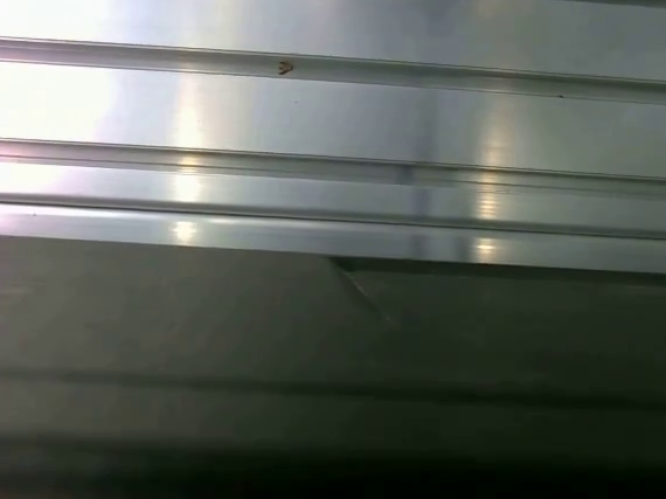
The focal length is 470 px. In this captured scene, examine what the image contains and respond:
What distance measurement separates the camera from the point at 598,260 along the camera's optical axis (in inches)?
8.66

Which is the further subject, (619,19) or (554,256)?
(554,256)

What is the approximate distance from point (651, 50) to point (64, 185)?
25.6cm

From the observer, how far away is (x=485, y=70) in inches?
7.47

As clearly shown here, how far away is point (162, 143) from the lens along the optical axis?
0.189m

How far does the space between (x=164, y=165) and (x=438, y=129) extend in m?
0.118

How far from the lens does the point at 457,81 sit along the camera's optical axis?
192 millimetres

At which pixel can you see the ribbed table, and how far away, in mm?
[305,112], 191 mm

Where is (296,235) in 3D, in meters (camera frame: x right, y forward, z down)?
(-0.017, 0.213, -0.006)

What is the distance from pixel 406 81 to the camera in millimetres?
191

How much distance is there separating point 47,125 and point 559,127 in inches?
8.36

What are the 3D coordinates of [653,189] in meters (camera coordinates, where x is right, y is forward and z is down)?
(0.147, 0.213, -0.027)

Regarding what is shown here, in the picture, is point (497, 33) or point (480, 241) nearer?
point (497, 33)

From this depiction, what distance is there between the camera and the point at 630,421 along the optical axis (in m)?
0.202

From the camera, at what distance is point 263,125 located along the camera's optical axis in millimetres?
191

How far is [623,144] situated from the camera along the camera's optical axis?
0.197 meters

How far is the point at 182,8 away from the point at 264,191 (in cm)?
8.0
